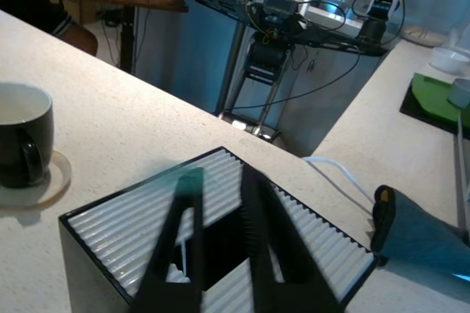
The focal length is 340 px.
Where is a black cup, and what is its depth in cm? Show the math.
Position in the image: (3, 108)
Endpoints: (2, 82), (8, 186)
Span in the image = √((8 - 2)² + (186 - 82)²) = 104 px
Physical span ≈ 11.9 cm
Depth = focal length × physical span / span in the image = 340 × 11.9 / 104 = 38.9 cm
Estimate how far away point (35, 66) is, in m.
0.62
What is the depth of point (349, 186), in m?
0.51
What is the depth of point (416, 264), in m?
0.40
